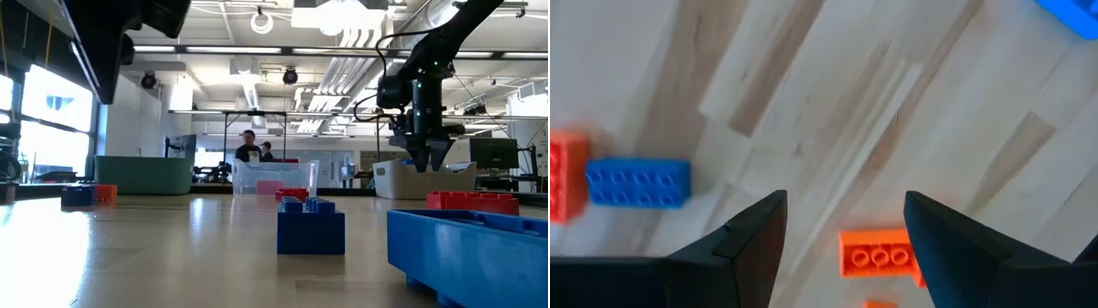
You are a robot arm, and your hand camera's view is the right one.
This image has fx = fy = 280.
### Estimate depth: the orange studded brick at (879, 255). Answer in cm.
Looking through the camera, the orange studded brick at (879, 255) is about 23.6 cm away.

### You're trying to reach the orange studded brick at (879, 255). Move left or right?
Relative to the end effector, the orange studded brick at (879, 255) falls on the right.

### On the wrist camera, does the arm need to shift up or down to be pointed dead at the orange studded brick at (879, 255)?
Aiming the end effector at the orange studded brick at (879, 255) requires, in the camera image, a move down.

